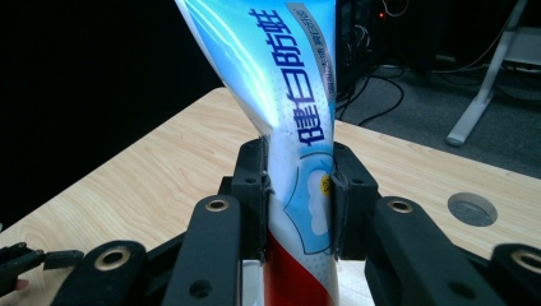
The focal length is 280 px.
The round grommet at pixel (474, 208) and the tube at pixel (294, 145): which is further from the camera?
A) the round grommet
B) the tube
A) the round grommet
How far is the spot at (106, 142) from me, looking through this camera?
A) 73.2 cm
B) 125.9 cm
A) 73.2 cm
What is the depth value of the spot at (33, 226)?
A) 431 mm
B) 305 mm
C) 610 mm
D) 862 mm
A) 431 mm
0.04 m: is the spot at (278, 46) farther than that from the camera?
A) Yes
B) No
A) Yes
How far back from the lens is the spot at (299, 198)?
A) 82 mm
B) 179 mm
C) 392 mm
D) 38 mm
A) 82 mm
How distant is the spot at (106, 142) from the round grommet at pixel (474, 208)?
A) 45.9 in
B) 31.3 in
B) 31.3 in
